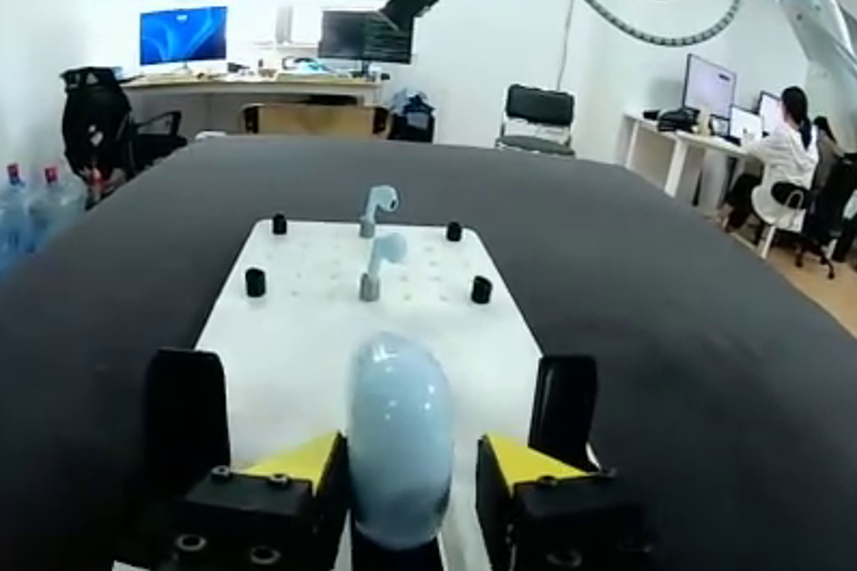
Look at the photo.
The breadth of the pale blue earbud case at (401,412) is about 2.4 centimetres.
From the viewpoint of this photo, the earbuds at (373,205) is 29.4 centimetres away.
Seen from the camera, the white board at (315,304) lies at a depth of 23.0 centimetres.
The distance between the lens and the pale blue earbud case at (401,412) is 9.4 centimetres.
